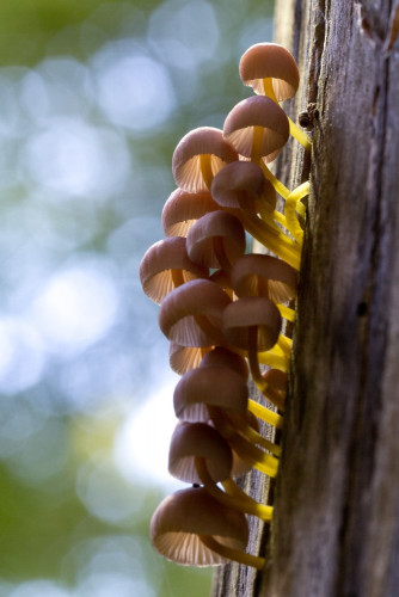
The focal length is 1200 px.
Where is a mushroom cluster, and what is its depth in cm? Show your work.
Pixel: (226, 312)
Endpoints: (204, 562), (255, 47)
Apparent size = sqrt((255 - 204)**2 + (562 - 47)**2) = 518 px
Actual size ~ 9.7 cm
Depth = focal length * actual size / apparent size = 1200 * 9.7 / 518 = 22.5 cm
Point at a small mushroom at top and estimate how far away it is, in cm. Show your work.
Pixel: (272, 78)
Endpoints: (255, 44), (310, 148)
Apparent size = sqrt((310 - 255)**2 + (148 - 44)**2) = 118 px
Actual size ~ 2.4 cm
Depth = focal length * actual size / apparent size = 1200 * 2.4 / 118 = 24.4 cm
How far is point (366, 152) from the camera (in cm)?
21.4
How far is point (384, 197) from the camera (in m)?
0.206
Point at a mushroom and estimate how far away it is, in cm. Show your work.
Pixel: (264, 146)
Endpoints: (244, 99), (300, 240)
Apparent size = sqrt((300 - 244)**2 + (240 - 99)**2) = 152 px
Actual size ~ 3.0 cm
Depth = focal length * actual size / apparent size = 1200 * 3.0 / 152 = 23.7 cm
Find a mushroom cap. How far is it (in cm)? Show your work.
Pixel: (195, 523)
Endpoints: (151, 524), (247, 531)
Apparent size = sqrt((247 - 151)**2 + (531 - 524)**2) = 96 px
Actual size ~ 1.7 cm
Depth = focal length * actual size / apparent size = 1200 * 1.7 / 96 = 21.2 cm
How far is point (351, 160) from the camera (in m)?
0.218
